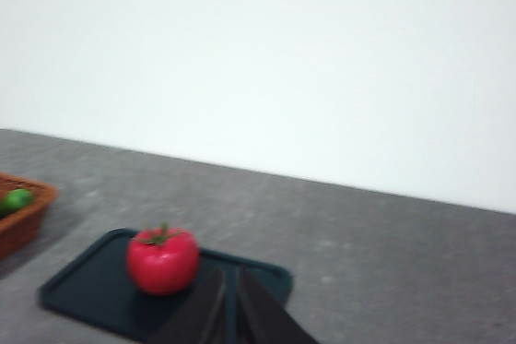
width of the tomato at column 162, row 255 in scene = 8.0 cm
